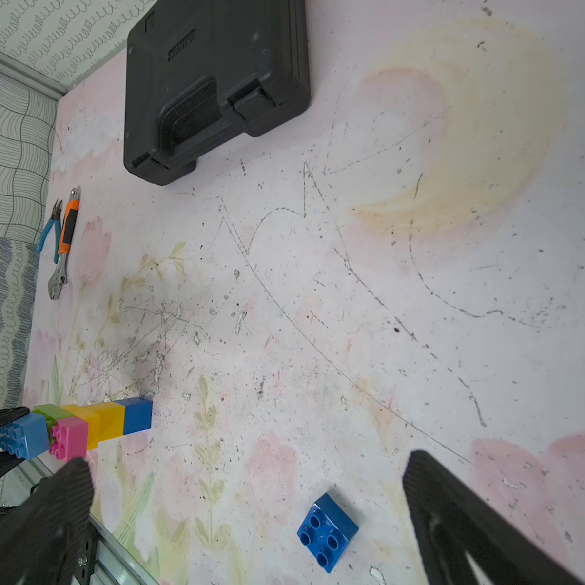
The separation between the fingertips and the yellow building block at (90, 417) measures 0.31 metres.
